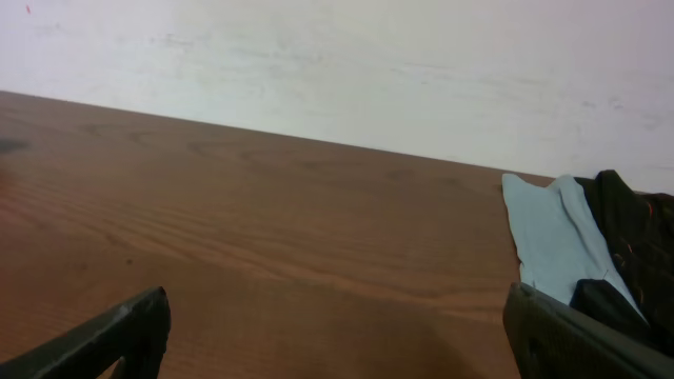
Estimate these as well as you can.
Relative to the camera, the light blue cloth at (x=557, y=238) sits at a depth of 425 millimetres.
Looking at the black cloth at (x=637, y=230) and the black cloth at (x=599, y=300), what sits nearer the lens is the black cloth at (x=599, y=300).
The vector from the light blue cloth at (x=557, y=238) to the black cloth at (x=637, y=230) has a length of 114 millimetres.
